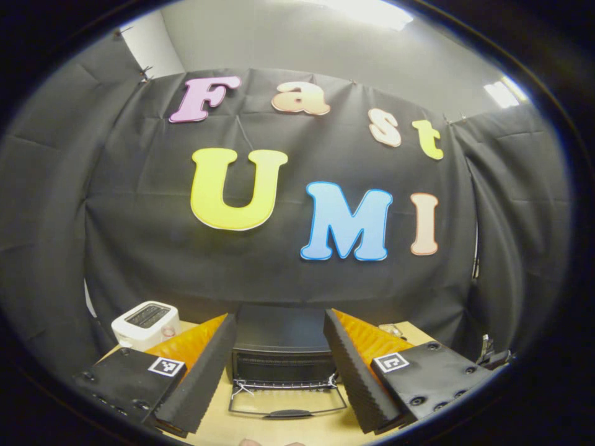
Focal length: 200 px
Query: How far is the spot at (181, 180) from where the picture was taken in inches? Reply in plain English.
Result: It's about 24.9 inches away.
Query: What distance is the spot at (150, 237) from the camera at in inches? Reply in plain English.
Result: It's roughly 23.1 inches from the lens.
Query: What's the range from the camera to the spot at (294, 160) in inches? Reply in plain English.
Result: Maybe 28.3 inches.
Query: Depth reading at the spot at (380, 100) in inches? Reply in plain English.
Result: 32.1 inches, roughly.
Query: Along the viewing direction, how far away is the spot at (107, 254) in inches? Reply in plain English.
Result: About 20.2 inches.
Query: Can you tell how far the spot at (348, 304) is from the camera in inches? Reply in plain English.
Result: Maybe 28.1 inches.
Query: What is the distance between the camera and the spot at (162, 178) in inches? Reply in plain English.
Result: Looks like 24.1 inches.
